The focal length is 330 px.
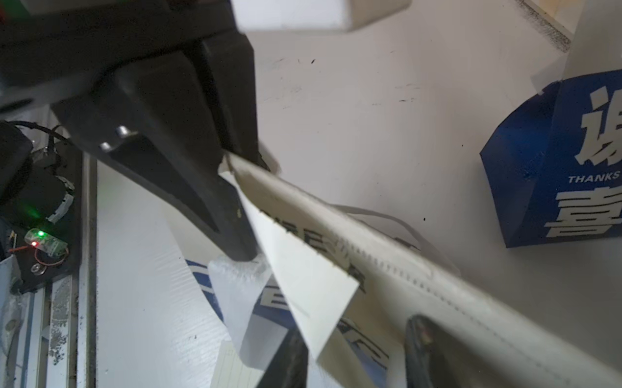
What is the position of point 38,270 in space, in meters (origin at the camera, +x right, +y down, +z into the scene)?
(-0.304, 0.077, 0.426)

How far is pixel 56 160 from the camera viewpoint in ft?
1.629

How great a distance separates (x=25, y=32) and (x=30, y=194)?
16.54 inches

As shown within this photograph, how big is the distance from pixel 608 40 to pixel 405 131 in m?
0.253

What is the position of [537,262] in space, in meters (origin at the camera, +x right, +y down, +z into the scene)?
(0.234, 0.066, 0.322)

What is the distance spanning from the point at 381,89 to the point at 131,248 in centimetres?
37.4

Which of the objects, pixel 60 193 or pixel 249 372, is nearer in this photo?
pixel 249 372

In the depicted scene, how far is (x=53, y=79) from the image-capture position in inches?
3.45

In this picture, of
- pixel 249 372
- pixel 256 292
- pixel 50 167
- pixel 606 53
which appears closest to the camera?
pixel 256 292

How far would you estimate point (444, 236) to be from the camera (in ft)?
1.159

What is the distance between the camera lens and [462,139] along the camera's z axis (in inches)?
15.62

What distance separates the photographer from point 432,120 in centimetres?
41.8

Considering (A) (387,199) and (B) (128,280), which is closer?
(A) (387,199)

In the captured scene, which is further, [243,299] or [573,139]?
[573,139]

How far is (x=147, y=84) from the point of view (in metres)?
0.098

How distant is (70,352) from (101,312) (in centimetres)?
4.0

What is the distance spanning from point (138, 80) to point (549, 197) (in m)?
0.296

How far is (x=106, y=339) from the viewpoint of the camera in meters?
0.392

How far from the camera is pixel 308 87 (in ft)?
1.589

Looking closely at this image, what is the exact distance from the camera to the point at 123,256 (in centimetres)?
42.9

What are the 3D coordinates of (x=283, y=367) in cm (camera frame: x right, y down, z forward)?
(-0.6, 3.6, 8.0)

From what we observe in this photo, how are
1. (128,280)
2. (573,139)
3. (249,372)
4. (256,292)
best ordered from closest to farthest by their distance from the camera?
(256,292), (573,139), (249,372), (128,280)

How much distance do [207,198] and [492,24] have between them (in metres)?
0.533
